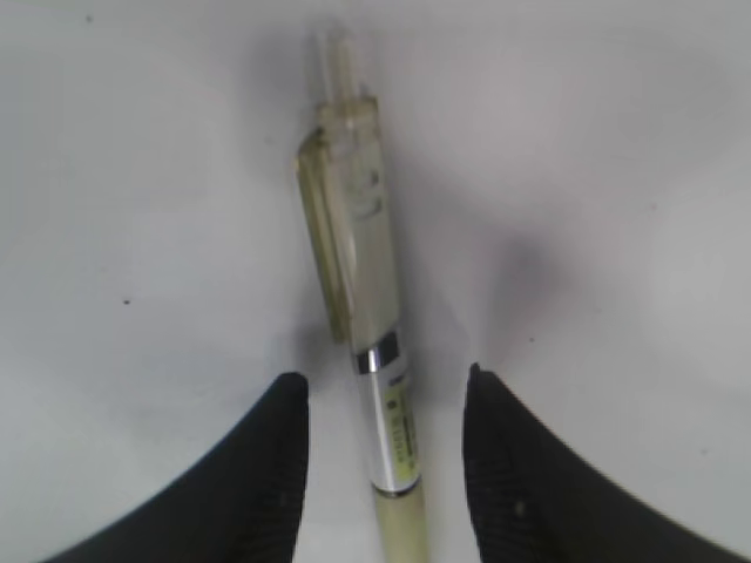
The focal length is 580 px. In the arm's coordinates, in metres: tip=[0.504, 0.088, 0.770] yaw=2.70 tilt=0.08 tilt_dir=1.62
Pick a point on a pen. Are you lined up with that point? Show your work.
Pen: at (373, 353)
Spot straight below the gripper: (387, 414)
Offset right in the picture ~ -0.003 m
Offset up in the picture ~ 0.015 m
Picture right, in the arm's axes = (cos(yaw), sin(yaw)) = (cos(2.70), sin(2.70)) = (-0.904, 0.427)
Picture up, in the arm's axes = (-sin(yaw), cos(yaw)) = (-0.427, -0.904)
Move = offset right * picture right + offset up * picture up = -0.003 * (-0.904, 0.427) + 0.015 * (-0.427, -0.904) = (-0.004, -0.015) m
Target = tip + move = (0.504, 0.088) + (-0.004, -0.015) = (0.500, 0.073) m
Distance to move = sqrt((-0.004)**2 + (-0.015)**2) = 0.016 m
Lined up (within 0.02 m)? 0.016 < 0.02, so yes
